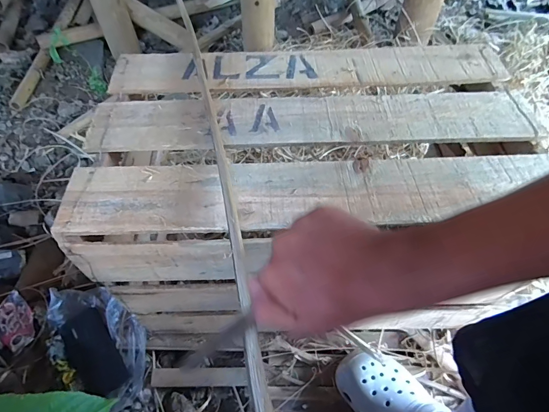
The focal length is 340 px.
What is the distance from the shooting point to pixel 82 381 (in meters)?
0.602

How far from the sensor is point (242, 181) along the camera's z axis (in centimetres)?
39.8

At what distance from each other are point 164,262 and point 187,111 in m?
0.207

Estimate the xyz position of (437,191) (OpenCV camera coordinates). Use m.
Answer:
(0.180, -0.015, 0.390)

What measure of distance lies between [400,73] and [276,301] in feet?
1.400

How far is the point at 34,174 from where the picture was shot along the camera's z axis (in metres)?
0.876

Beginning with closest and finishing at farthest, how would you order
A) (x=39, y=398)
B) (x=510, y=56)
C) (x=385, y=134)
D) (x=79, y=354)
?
1. (x=39, y=398)
2. (x=385, y=134)
3. (x=79, y=354)
4. (x=510, y=56)

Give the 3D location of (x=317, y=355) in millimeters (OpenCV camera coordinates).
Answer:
(77, 277, 617)

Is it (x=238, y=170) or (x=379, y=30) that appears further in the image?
(x=379, y=30)

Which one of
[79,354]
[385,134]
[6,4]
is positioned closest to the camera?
[385,134]

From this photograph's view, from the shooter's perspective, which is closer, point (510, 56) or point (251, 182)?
point (251, 182)

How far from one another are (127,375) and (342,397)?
0.398 metres

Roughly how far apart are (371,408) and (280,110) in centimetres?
48.9

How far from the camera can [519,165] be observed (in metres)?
0.415

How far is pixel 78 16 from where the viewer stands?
3.980ft

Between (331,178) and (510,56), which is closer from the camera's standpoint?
(331,178)

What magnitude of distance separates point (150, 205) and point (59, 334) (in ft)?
1.461

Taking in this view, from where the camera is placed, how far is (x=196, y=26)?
51.71 inches

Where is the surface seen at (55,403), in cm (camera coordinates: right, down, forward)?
(-21.0, 18.9, 30.4)

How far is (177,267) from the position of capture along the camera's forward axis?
1.352ft

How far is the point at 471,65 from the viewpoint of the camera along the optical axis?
53.6cm

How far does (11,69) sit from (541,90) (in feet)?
4.967

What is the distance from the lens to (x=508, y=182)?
1.309ft
